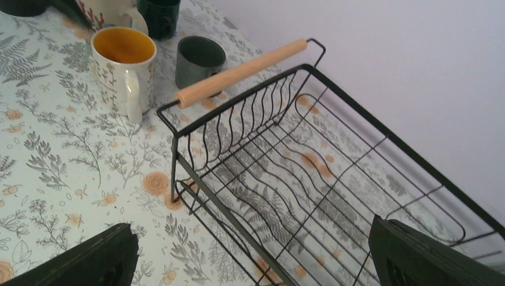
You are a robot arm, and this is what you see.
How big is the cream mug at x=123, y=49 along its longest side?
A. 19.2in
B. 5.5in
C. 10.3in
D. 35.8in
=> B. 5.5in
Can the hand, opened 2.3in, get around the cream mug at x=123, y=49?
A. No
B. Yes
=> A. No
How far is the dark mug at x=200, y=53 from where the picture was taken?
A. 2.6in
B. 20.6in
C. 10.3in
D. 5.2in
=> B. 20.6in
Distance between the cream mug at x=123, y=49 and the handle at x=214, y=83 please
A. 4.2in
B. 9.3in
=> B. 9.3in
